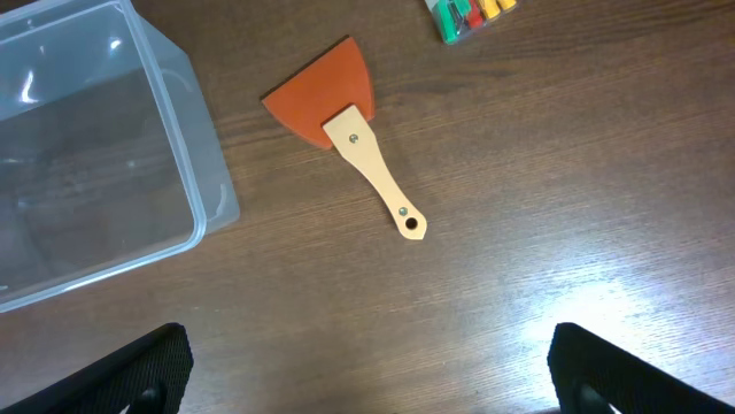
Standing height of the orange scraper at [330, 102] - 1.6 cm
